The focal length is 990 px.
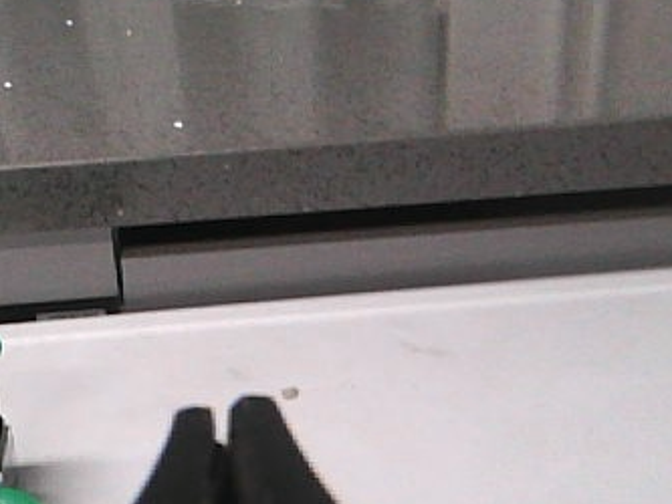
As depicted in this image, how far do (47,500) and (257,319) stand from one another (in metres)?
0.171

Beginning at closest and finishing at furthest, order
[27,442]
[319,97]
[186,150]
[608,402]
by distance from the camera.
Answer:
[27,442], [608,402], [186,150], [319,97]

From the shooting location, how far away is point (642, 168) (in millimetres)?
560

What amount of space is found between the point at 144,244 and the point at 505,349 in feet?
0.674

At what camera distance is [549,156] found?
1.796ft

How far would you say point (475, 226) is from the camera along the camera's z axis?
58.6 cm

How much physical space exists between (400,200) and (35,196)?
0.195m

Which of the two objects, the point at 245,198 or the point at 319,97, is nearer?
the point at 245,198

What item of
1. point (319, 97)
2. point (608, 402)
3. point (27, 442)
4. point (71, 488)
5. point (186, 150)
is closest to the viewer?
point (71, 488)

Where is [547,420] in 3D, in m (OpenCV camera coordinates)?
(0.095, 0.076, 0.473)

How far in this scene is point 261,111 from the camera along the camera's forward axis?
57.9cm

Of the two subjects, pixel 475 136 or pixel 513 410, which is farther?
pixel 475 136

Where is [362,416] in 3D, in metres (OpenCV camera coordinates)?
(0.012, 0.077, 0.473)

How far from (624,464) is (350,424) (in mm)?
117

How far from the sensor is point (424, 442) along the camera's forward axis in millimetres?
457

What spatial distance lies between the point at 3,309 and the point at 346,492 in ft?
0.793

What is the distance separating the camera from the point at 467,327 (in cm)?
54.6

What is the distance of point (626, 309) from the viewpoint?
1.849 ft

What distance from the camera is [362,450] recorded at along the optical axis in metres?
0.452

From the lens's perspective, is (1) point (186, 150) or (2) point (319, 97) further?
(2) point (319, 97)

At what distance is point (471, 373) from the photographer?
0.507 m

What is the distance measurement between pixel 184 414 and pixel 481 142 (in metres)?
0.446

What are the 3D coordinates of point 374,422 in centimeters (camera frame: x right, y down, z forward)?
(1.7, 7.9, 47.0)
